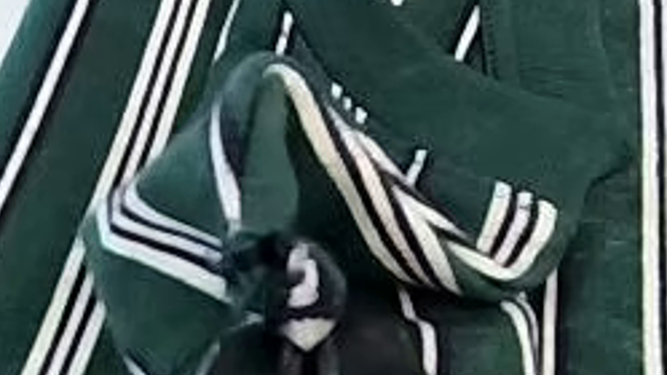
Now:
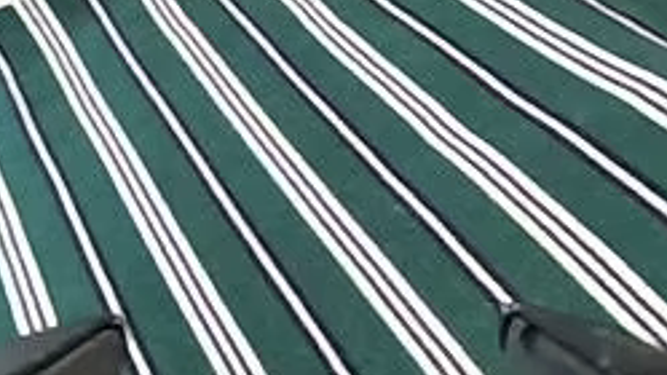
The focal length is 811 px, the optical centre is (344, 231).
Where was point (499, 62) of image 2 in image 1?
moved
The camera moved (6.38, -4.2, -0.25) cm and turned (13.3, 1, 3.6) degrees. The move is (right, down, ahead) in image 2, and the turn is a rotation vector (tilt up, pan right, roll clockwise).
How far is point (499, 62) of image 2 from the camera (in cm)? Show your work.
Match in image 1: it moved, so can't triangulate
Estimated depth ≈ 22.8 cm
